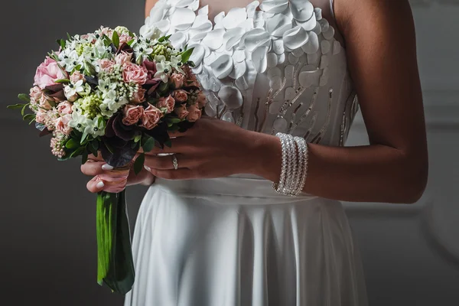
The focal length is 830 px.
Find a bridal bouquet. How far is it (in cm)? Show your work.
Pixel: (114, 118)
Endpoints: (109, 286), (118, 27)
Size in pixels = √((118 - 109)² + (286 - 27)²) = 259 px
Actual size ≈ 28.8 cm
Distance from the camera = focal length × actual size / size in pixels = 830 × 28.8 / 259 = 92.3 cm
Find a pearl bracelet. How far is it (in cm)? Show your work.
Pixel: (292, 165)
Endpoints: (291, 195), (294, 137)
Size in pixels = √((294 - 291)² + (195 - 137)²) = 58 px
Actual size ≈ 7.0 cm
Distance from the camera = focal length × actual size / size in pixels = 830 × 7.0 / 58 = 100.2 cm
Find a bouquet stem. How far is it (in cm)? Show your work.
Pixel: (114, 242)
Endpoints: (110, 193), (118, 292)
Size in pixels = √((118 - 110)² + (292 - 193)²) = 99 px
Actual size ≈ 12.3 cm
Distance from the camera = focal length × actual size / size in pixels = 830 × 12.3 / 99 = 103.1 cm
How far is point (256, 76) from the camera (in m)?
1.036
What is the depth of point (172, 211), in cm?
109.2
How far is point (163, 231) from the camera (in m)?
1.098
